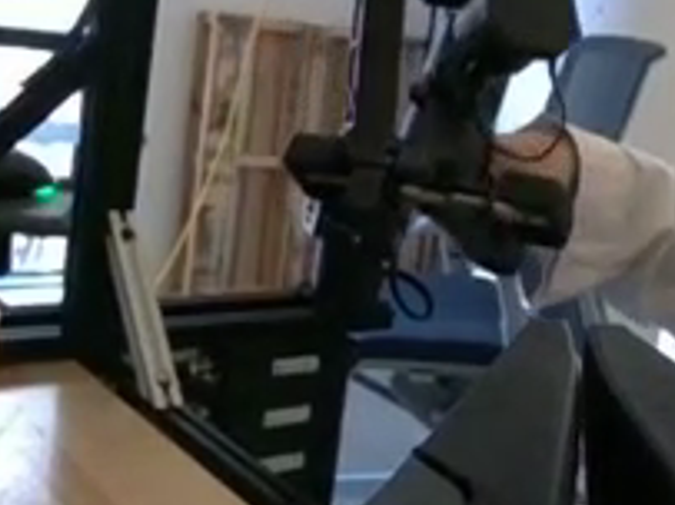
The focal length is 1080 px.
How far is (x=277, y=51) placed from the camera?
3503mm

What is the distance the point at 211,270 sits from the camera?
144.07 inches

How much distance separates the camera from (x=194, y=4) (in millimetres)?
3451

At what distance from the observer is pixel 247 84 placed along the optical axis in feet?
11.58

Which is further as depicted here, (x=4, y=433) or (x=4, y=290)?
(x=4, y=290)

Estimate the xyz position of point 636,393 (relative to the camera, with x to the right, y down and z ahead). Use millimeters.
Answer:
(24, 11, 85)

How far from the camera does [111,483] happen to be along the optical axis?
2.106 feet

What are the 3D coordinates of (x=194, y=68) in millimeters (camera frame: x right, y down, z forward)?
(-448, -595, 3504)

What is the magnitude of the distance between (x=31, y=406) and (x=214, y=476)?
0.14 m

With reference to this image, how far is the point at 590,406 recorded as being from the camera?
0.295ft

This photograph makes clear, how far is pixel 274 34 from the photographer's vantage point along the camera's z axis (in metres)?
3.48

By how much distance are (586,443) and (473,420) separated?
0.02m

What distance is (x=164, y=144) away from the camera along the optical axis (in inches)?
139.61

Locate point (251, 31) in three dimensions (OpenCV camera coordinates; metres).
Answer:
(-0.269, -0.713, 3.484)

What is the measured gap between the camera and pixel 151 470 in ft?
2.17

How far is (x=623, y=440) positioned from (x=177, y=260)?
140.65 inches

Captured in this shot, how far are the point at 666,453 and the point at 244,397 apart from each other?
0.85 metres

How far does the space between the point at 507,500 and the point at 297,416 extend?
879mm

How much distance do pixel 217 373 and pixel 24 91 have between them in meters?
0.27
